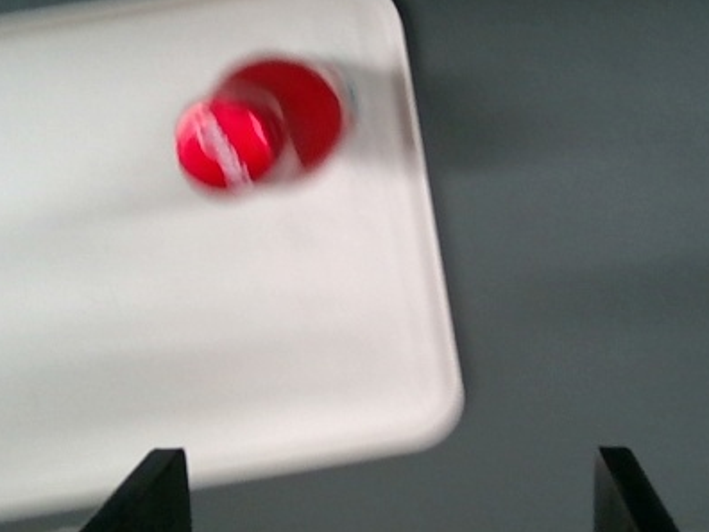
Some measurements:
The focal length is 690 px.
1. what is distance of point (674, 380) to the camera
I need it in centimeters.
roughly 39.9 cm
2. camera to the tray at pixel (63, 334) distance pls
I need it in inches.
roughly 15.9 in
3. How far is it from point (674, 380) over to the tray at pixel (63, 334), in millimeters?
roughly 353 mm
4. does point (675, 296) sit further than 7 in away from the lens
yes
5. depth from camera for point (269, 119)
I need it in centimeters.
roughly 23.8 cm
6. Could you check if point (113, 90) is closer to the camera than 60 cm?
yes
